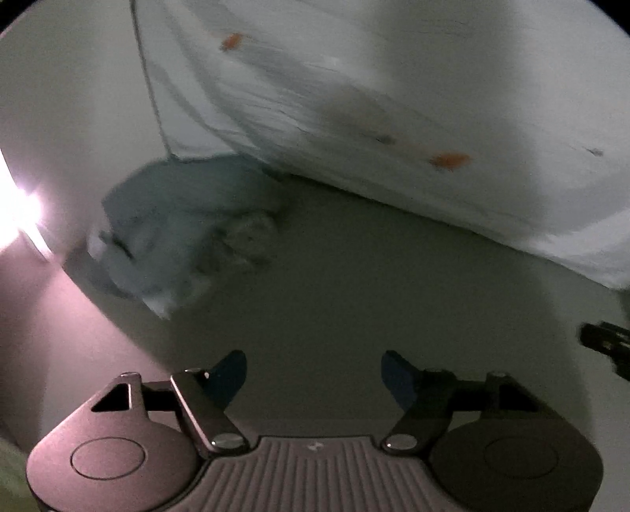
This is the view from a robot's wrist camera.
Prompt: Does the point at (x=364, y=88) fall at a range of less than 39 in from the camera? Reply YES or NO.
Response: YES

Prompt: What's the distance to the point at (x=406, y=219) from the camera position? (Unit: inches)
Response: roughly 23.0 in

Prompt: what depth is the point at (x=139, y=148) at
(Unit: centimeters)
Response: roughly 56.3 cm

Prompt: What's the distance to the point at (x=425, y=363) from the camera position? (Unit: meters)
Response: roughly 0.373 m

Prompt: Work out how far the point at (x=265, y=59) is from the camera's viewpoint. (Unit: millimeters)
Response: roughly 452 mm

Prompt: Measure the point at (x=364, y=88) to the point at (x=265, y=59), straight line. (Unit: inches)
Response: roughly 8.3 in

